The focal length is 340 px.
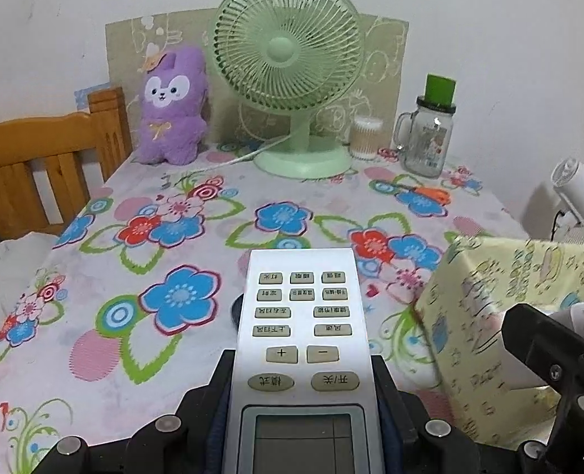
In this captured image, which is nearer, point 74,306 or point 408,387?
point 408,387

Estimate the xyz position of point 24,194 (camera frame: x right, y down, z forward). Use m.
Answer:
(-0.686, -0.130, 0.679)

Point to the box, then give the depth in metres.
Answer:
(508, 285), 0.280 metres

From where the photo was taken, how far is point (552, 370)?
7.4cm

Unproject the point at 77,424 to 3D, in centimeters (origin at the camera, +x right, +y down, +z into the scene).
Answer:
(-17.5, 14.5, 20.4)

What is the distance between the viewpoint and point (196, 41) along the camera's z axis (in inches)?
22.35

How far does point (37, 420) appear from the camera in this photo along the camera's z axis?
0.198m

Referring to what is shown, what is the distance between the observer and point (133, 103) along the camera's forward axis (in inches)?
24.65

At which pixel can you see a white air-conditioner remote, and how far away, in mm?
[305,418], 85 mm

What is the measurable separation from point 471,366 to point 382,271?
0.179 metres

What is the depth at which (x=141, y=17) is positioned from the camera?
0.524 m

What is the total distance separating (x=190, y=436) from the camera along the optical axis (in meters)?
0.070

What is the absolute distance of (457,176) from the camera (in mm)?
612

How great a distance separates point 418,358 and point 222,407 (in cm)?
23.9

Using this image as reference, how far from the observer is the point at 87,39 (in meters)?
0.529

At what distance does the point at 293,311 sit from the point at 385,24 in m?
0.652

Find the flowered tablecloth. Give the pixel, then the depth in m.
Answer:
(163, 246), 0.397 m

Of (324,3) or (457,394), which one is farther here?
(324,3)

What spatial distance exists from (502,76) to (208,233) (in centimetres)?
69.6

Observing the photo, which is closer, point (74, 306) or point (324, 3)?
point (74, 306)
